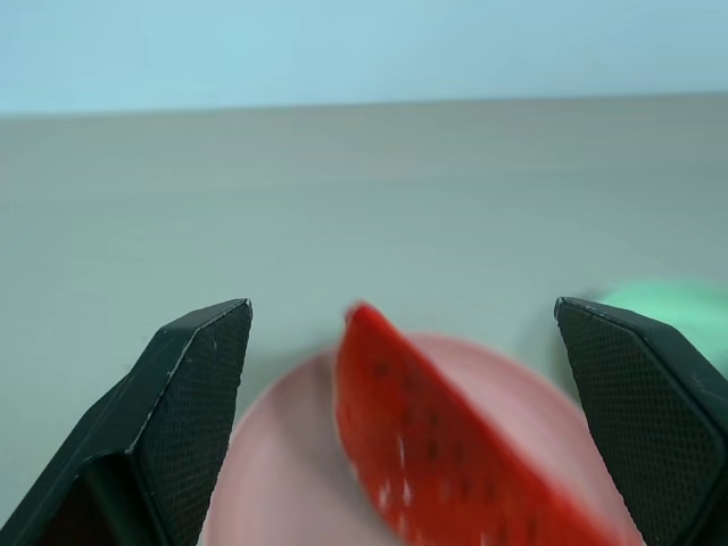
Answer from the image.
I'm trying to figure out if point (396, 474) or point (319, 462) is closer to the camera. Which? point (396, 474)
I'm trying to figure out if point (683, 503) or point (224, 399) is closer to the camera. Which? point (683, 503)
I'm trying to figure out if point (361, 455) or point (197, 375) is closer to the camera. Which? point (197, 375)
What's the range from the camera to point (586, 320)? Report lengths in cm. Round it. Leave out the unit. 9
